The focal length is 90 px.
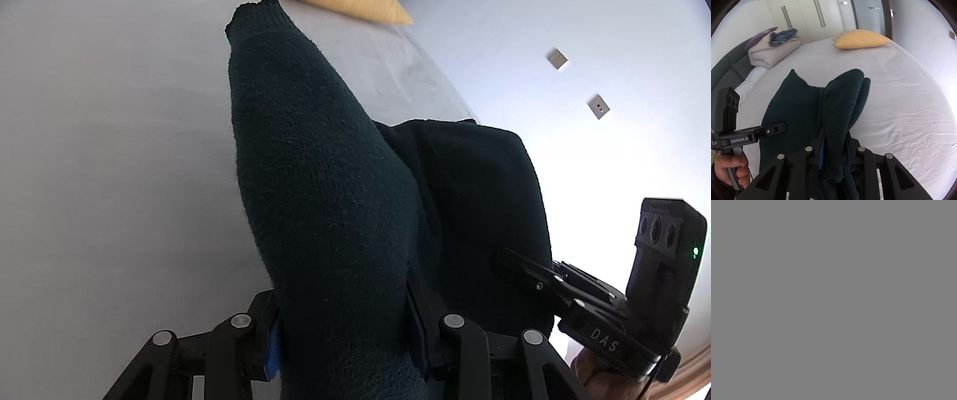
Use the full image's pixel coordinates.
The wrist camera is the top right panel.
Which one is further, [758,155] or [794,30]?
[794,30]

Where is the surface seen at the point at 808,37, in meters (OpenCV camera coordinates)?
(-0.663, -1.813, 1.888)

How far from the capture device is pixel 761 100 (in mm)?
547

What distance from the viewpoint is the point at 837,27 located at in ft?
6.297

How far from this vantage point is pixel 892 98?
298mm

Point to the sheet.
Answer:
(903,107)

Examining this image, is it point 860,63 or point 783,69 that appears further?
point 783,69

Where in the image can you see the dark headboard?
(725, 70)

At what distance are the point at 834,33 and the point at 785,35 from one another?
1667 millimetres

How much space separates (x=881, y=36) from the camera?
52.1 centimetres

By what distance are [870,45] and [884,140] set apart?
682 mm

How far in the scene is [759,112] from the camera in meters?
0.469

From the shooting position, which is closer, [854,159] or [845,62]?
[854,159]

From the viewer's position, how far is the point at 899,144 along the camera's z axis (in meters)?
0.194

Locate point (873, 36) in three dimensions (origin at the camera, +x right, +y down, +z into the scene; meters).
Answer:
(0.300, -0.544, 0.530)

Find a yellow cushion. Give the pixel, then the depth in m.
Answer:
[861,39], 0.541 m

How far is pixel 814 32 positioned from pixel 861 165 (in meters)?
2.709

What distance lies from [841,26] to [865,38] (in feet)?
7.282

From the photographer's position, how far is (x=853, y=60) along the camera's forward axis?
1.838 feet

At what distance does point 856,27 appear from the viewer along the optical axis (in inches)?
91.70
